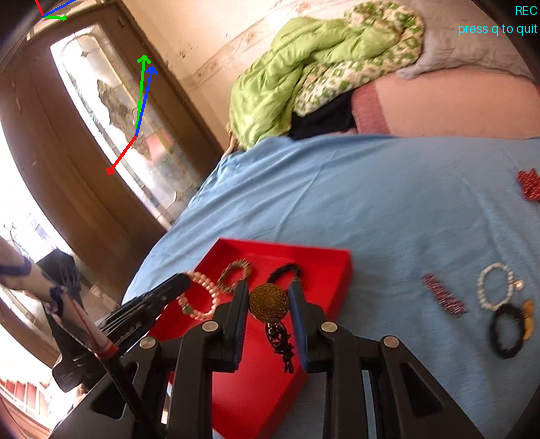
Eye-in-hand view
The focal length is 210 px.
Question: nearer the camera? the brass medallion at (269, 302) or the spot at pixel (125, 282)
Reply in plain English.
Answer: The brass medallion at (269, 302) is closest.

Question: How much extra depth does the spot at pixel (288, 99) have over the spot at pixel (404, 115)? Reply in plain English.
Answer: The spot at pixel (288, 99) is farther by 8.2 inches.

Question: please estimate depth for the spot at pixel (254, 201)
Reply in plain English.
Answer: Close to 18.6 inches.

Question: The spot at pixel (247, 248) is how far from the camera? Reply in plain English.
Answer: The camera is 13.2 inches from the spot at pixel (247, 248).

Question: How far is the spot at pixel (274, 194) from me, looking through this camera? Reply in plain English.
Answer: Somewhere near 18.4 inches.

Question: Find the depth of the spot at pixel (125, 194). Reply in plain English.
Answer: The spot at pixel (125, 194) sits about 31.6 inches away.

